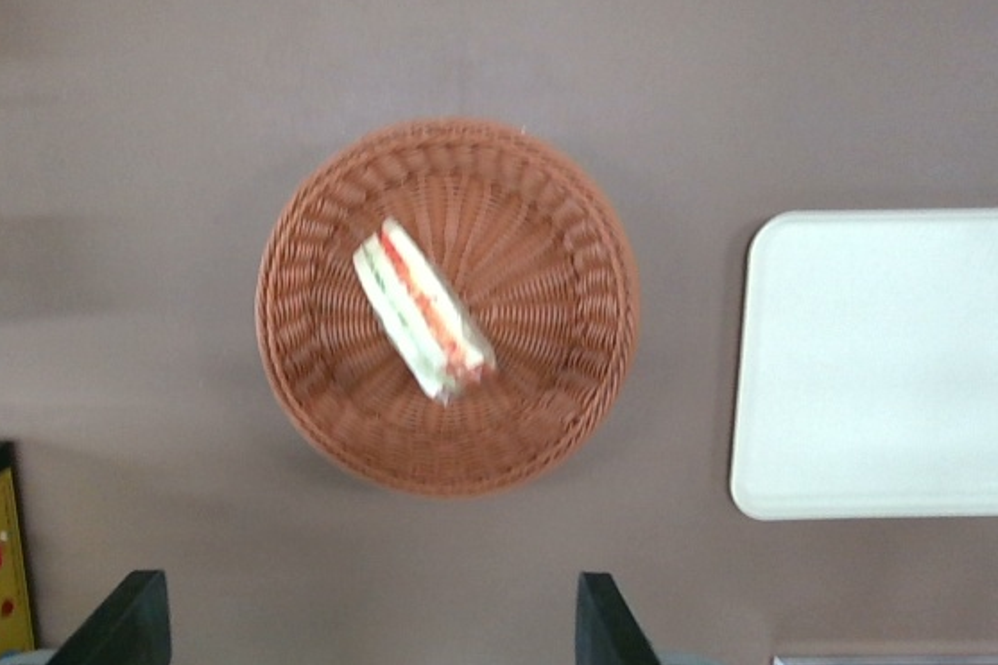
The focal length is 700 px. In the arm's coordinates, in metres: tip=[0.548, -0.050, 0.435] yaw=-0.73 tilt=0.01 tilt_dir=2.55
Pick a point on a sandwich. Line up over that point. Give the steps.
Sandwich: pixel (421, 309)
Spot straight below the gripper: (415, 358)
Error right in the image ~ 0.004 m
Error up in the image ~ 0.032 m
Image right, in the arm's axes = (cos(yaw), sin(yaw)) = (cos(-0.73), sin(-0.73)) = (0.745, -0.667)
Image up, in the arm's axes = (-sin(yaw), cos(yaw)) = (0.667, 0.745)
Move = error right * image right + error up * image up = 0.004 * (0.745, -0.667) + 0.032 * (0.667, 0.745) = (0.024, 0.021) m
New position = tip + move = (0.548, -0.050) + (0.024, 0.021) = (0.572, -0.029) m
Distance to move = sqrt(0.024**2 + 0.021**2) = 0.032 m
Lined up before moving (within 0.02 m)? 0.032 >= 0.02, so no
